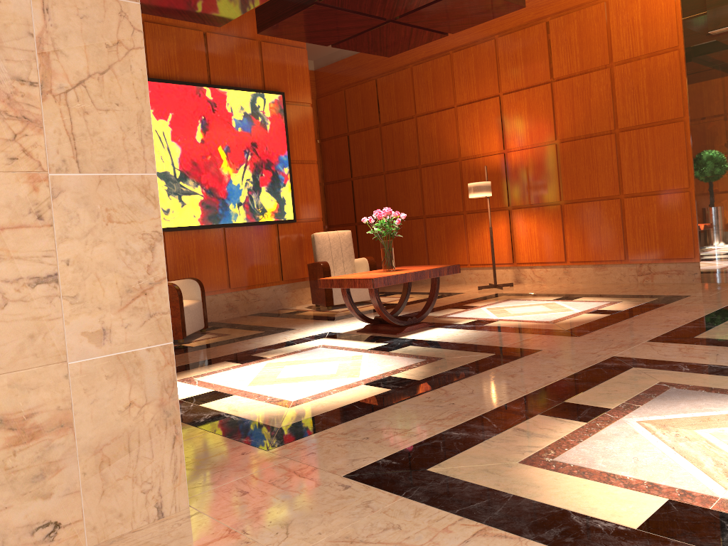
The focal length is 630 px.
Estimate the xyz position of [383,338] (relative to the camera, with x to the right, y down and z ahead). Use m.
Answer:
(0.17, 0.78, 5.37)

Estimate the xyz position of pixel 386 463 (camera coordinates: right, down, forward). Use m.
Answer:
(0.09, 0.86, 2.50)

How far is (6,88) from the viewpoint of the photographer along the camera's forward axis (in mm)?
1900

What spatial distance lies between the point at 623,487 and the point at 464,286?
702 centimetres

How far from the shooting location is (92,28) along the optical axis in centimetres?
209

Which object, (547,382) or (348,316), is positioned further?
(348,316)

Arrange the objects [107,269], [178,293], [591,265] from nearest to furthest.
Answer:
[107,269] → [178,293] → [591,265]

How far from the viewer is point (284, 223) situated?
8.40 m

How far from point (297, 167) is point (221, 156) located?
1210mm

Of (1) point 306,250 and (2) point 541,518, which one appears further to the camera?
(1) point 306,250

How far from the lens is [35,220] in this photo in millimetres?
1940

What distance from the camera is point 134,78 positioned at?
7.14ft

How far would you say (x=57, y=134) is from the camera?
1996mm

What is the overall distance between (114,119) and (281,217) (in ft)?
20.2

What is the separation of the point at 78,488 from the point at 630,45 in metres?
7.52

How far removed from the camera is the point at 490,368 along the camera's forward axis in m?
3.95

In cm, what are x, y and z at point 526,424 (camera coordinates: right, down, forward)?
(73, 79, 282)

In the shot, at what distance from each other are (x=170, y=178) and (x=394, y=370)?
4.25 meters

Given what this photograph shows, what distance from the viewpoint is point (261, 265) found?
8110 millimetres

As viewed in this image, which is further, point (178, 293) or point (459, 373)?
point (178, 293)

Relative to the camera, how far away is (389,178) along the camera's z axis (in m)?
10.5

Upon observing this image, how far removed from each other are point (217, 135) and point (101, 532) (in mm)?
6156

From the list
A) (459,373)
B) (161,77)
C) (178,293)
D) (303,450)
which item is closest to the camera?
(303,450)
